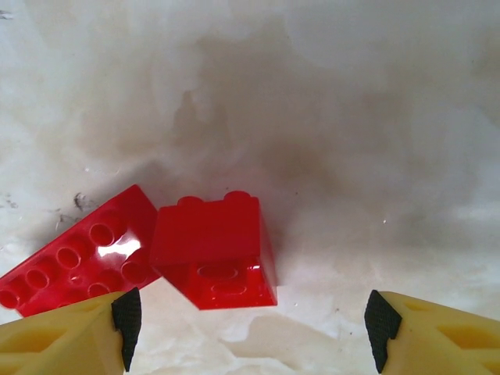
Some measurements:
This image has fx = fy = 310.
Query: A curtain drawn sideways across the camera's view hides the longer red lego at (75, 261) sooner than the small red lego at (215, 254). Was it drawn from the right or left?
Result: left
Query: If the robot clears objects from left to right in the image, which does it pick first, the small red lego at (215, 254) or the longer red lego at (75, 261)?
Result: the longer red lego
